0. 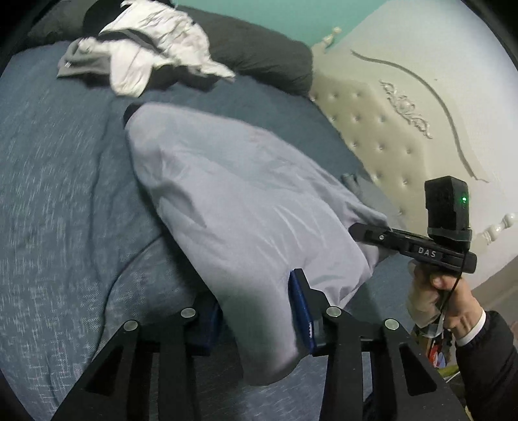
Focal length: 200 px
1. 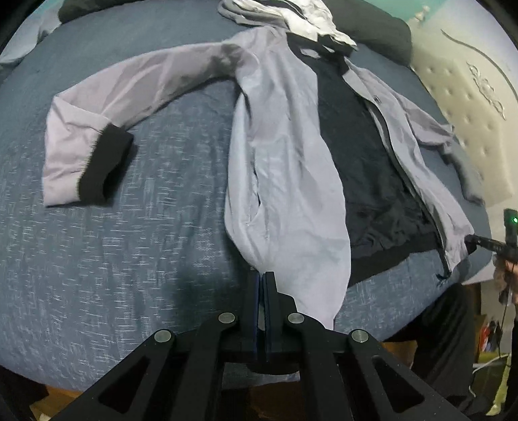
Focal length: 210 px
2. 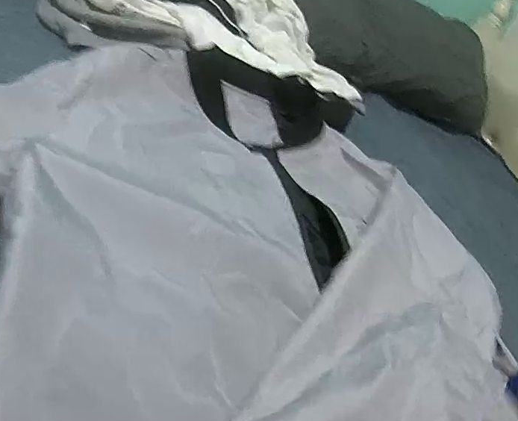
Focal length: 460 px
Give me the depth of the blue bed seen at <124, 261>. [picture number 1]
16.7 centimetres
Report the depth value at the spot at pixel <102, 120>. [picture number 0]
21.3 centimetres
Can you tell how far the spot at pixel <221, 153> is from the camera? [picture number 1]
24.3 centimetres
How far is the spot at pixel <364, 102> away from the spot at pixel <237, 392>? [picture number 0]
111.5 centimetres
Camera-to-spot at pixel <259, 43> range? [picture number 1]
30.0 centimetres
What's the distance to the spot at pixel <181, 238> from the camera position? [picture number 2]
27.2 centimetres
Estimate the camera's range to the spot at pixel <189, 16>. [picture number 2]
53.2 centimetres
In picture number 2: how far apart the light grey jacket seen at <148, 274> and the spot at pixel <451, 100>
104.5 centimetres
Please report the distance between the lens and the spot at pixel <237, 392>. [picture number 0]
15.7 centimetres
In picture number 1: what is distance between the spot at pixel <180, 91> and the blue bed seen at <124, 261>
23.4 centimetres
